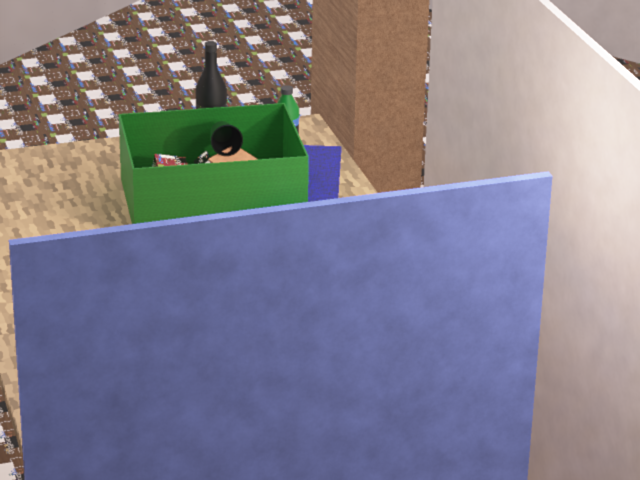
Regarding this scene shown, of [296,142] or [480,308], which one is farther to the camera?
[296,142]

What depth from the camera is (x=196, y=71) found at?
7.45 m

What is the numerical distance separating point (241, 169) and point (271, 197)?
103 mm

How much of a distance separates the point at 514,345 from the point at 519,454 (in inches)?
10.36

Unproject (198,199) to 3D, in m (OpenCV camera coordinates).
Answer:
(-0.275, -0.092, 4.391)

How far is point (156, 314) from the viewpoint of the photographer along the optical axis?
3.49m

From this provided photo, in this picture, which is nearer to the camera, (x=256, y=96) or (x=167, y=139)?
(x=167, y=139)

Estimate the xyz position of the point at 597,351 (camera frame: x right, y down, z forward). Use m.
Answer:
(0.609, 0.245, 4.250)

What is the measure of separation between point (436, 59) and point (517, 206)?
1.44 m

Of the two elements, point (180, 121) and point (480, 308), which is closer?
point (480, 308)

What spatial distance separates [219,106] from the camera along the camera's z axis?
15.348 feet

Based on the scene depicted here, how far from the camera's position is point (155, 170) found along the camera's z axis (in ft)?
14.22

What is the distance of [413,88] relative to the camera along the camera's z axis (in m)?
6.26

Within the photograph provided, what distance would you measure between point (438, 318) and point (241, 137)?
3.367 feet

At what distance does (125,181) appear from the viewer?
453.7cm

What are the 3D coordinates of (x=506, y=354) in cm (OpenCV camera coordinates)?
(36.3, 22.3, 377.6)

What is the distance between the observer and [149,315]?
349.0 cm

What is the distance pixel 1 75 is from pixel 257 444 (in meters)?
3.98

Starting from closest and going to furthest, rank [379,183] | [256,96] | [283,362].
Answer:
[283,362]
[379,183]
[256,96]

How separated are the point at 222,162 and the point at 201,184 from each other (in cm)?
7.0

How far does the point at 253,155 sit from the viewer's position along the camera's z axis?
4.70m

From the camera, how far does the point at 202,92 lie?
4659 mm

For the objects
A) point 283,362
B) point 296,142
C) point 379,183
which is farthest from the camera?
point 379,183
